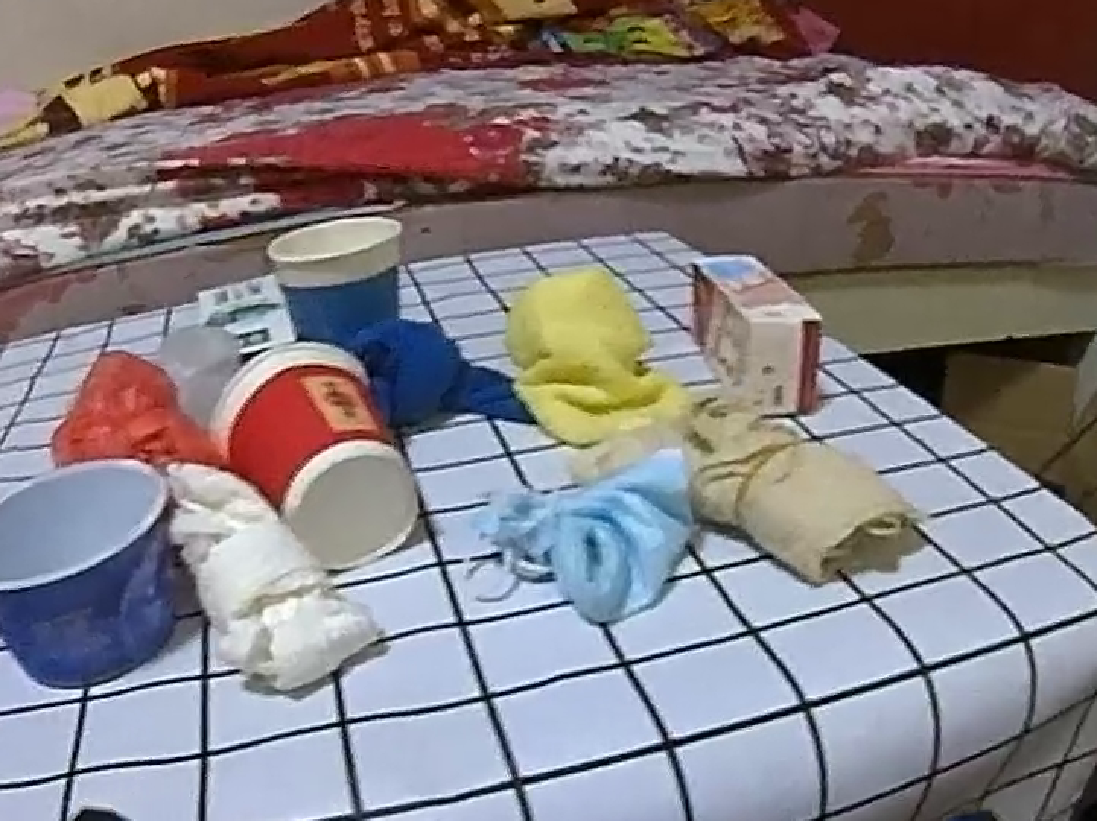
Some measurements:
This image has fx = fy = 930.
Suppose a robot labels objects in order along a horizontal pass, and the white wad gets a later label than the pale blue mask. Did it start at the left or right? right
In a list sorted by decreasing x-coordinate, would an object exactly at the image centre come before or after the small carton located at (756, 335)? after
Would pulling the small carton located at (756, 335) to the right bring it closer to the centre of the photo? no
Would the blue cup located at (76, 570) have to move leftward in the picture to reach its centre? no
